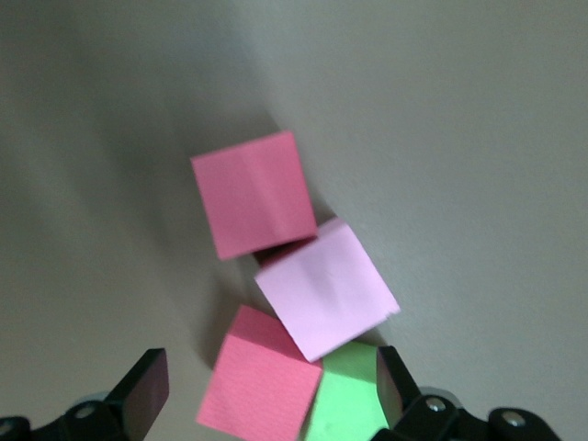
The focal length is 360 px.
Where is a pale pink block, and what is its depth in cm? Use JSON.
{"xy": [327, 293], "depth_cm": 20.4}
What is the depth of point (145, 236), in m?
0.260
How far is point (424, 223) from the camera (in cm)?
26.1
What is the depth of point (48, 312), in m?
0.265
